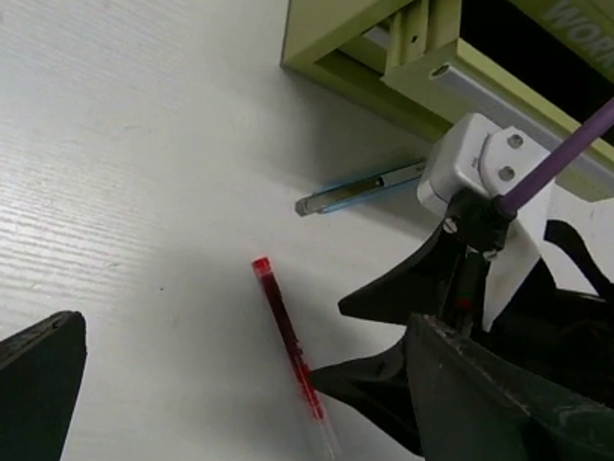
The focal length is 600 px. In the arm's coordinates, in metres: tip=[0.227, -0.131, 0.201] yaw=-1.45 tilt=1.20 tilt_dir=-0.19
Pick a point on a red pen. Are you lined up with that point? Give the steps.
Red pen: pixel (327, 442)
Going straight down, the gripper lands at: (28, 355)
Error right in the picture ≈ 0.195 m
Error up in the picture ≈ -0.052 m
Picture right, in the arm's axes = (cos(yaw), sin(yaw)) = (cos(-1.45), sin(-1.45)) = (0.121, -0.993)
Picture up, in the arm's axes = (-sin(yaw), cos(yaw)) = (0.993, 0.121)
Move = error right × picture right + error up × picture up = 0.195 × (0.121, -0.993) + (-0.052) × (0.993, 0.121) = (-0.028, -0.200) m
New position = tip + move = (0.227, -0.131) + (-0.028, -0.200) = (0.199, -0.331) m
Length of the move = √((-0.028)² + (-0.200)²) = 0.202 m
Lined up (within 0.02 m)? 0.202 ≥ 0.02, so no
